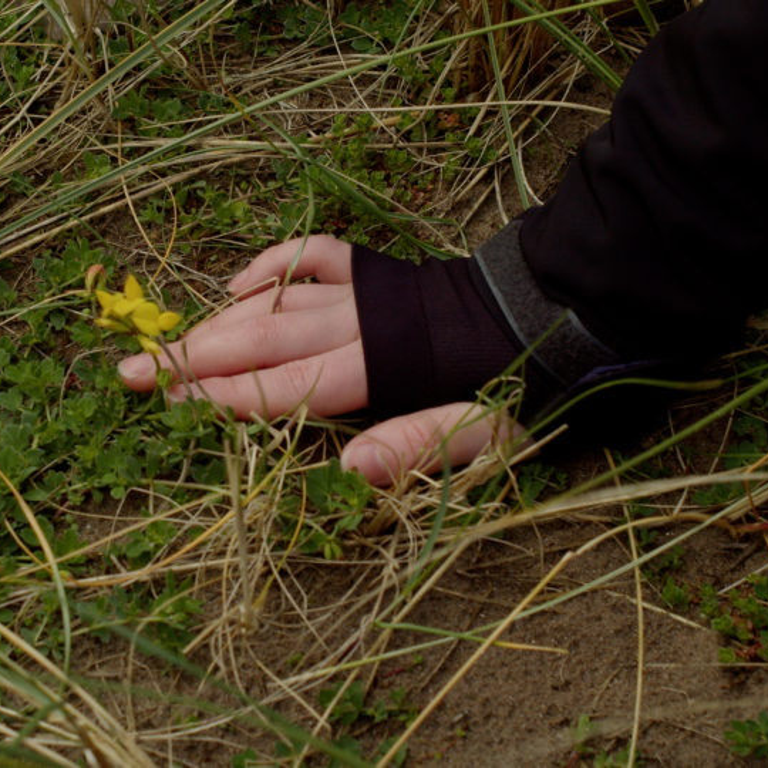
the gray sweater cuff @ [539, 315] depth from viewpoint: 44.3 cm
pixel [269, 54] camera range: 56.7 cm
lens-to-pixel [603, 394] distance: 43.3 cm
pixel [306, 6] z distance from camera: 57.8 cm
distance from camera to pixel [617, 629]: 42.0 cm
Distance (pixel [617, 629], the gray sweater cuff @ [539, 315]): 10.5 cm
